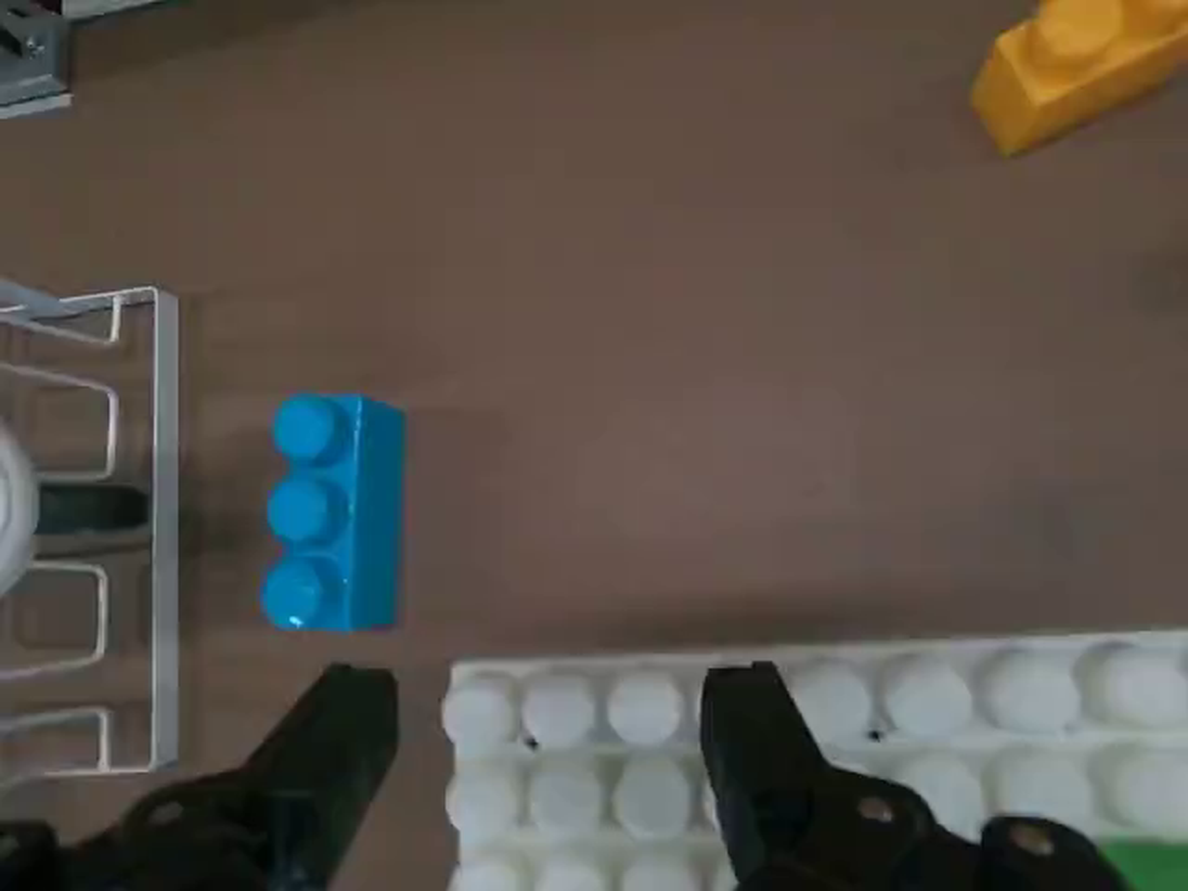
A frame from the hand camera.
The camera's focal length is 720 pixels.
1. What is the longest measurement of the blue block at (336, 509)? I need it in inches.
3.6in.
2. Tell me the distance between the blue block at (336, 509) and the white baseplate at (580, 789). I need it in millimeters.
138mm.
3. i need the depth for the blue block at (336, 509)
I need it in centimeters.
27.7cm.
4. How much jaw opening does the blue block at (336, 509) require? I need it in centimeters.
5.6cm.
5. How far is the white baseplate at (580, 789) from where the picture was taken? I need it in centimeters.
25.5cm.
